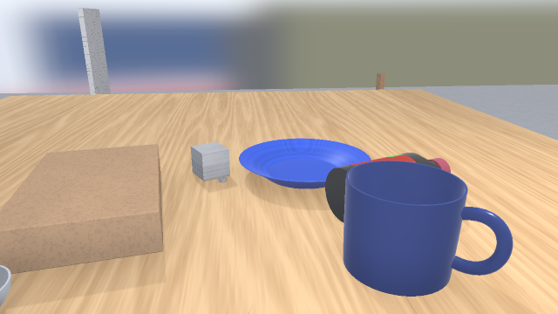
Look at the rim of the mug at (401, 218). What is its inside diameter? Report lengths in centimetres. Roughly 8.6cm
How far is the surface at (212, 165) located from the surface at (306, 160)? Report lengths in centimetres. Roughly 13.6cm
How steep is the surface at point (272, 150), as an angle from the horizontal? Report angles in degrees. Roughly 31°
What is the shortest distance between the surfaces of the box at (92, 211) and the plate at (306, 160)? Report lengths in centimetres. Roughly 9.6cm
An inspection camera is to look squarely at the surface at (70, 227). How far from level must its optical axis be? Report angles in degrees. Roughly 1°
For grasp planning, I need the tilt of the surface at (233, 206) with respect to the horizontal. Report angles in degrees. Roughly 0°
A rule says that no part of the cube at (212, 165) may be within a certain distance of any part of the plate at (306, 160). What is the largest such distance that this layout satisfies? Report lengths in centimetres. Roughly 1.2cm
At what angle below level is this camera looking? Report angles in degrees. Roughly 19°
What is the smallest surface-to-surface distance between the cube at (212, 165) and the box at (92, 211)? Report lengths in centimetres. Roughly 4.0cm
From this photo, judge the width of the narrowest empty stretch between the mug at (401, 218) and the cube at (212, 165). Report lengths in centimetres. Roughly 20.6cm
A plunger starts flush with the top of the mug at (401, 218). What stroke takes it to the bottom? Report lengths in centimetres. Roughly 7.0cm
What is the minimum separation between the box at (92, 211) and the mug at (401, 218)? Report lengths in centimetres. Roughly 15.3cm
